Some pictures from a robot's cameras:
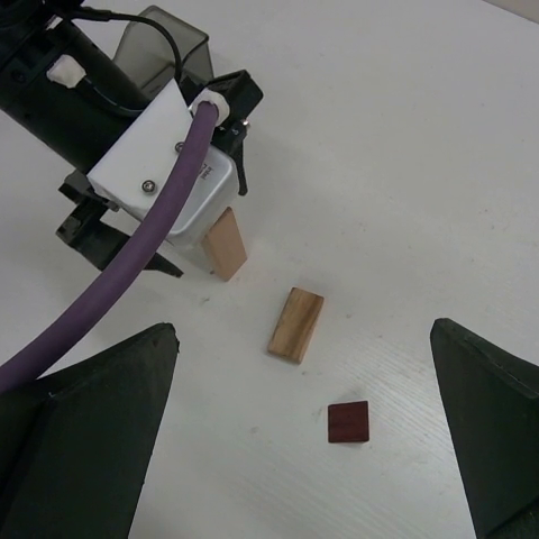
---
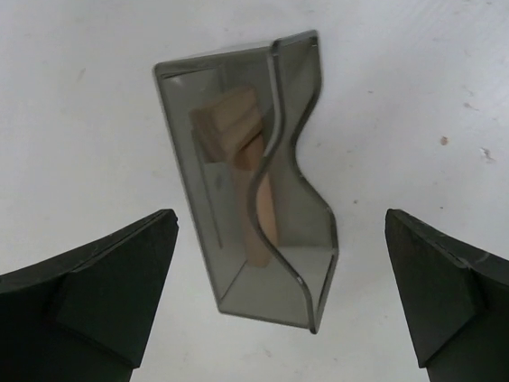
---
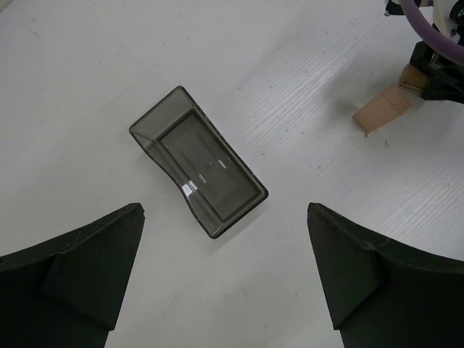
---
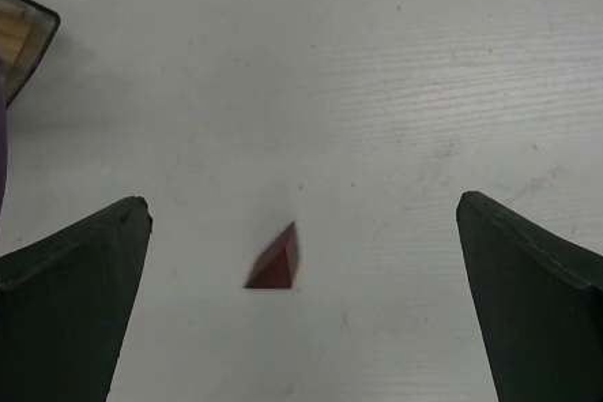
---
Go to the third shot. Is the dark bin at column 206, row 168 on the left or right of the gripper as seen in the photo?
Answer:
left
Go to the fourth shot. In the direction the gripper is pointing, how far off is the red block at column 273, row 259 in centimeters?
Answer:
~7.6 cm
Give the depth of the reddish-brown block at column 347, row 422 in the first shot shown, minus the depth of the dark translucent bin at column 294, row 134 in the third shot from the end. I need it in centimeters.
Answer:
11.3 cm
